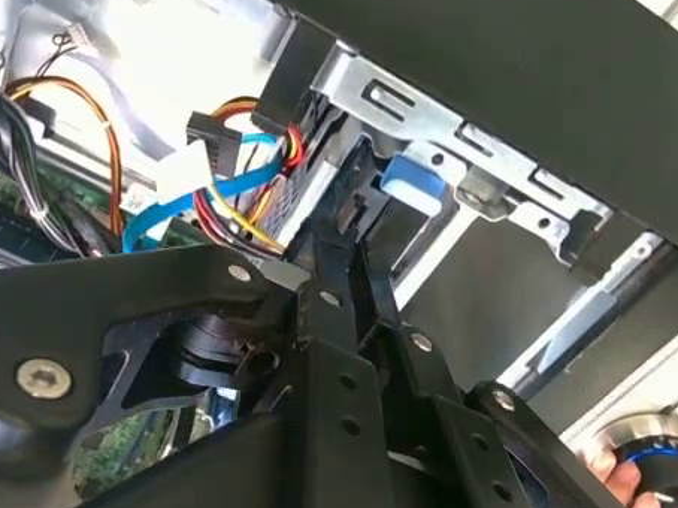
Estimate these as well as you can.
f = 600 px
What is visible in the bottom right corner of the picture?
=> Someone's fingers are there, next to a round metal and black knob-like object.
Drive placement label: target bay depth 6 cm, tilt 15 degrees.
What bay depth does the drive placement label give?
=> The label gives a bay depth of 6 cm.
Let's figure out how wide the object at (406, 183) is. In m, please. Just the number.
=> 0.01
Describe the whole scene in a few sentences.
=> A black mechanical gripper reaches into an open metal case that looks like the inside of a computer. Bundles of coloured wires and a blue strap are on the left, and a metal bracket with a light blue tab is towards the upper right. A person's fingers can be seen at the lower right edge.
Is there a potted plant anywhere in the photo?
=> No, there is no potted plant in the photo.
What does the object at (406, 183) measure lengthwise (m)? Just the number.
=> 0.02
